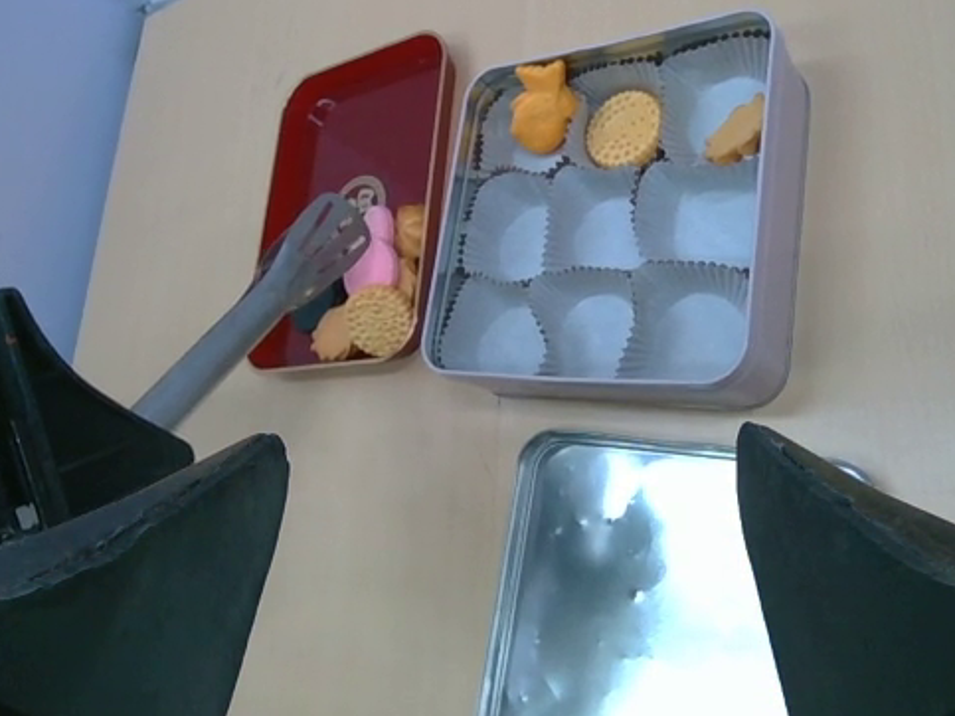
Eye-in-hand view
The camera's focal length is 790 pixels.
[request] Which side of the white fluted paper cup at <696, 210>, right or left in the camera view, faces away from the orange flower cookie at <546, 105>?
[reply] Right
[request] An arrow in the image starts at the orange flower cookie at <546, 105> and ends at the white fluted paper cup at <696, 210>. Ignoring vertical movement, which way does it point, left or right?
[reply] Right
